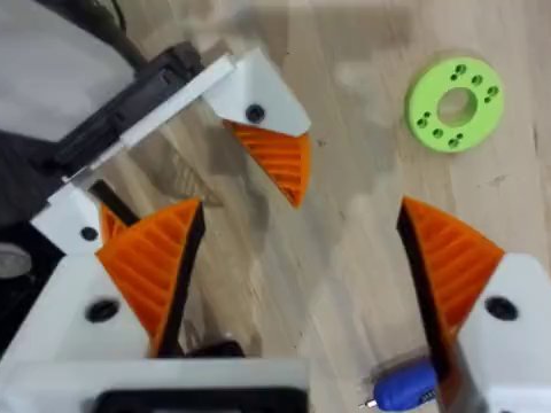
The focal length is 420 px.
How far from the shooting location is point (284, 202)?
454 mm

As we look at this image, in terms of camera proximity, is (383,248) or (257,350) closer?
(383,248)

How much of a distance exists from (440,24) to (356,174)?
161mm

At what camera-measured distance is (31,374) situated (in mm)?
98

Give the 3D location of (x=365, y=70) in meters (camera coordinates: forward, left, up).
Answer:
(0.395, -0.086, 0.130)

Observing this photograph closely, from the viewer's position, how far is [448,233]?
0.15 metres

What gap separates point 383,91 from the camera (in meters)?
0.40

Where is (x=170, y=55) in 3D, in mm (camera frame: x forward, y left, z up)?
(211, 52, 76)

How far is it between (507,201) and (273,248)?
0.26m

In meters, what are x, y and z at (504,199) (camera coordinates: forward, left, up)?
(0.446, -0.249, 0.008)

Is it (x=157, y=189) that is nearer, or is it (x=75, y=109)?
(x=75, y=109)

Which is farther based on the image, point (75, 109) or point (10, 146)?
point (10, 146)

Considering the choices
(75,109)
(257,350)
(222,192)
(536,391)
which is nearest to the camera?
(536,391)

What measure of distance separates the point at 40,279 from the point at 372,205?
55.97 inches

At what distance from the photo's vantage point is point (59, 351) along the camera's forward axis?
10.5cm

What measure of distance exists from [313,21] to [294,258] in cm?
25.1

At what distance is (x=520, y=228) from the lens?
18.10 inches

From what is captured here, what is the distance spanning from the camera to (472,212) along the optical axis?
453 millimetres

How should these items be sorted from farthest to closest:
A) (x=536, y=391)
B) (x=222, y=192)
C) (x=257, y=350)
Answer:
(x=257, y=350) → (x=222, y=192) → (x=536, y=391)

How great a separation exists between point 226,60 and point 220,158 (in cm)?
22.7

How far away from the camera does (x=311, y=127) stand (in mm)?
419

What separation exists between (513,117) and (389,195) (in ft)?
0.47

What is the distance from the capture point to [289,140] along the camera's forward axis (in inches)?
9.95
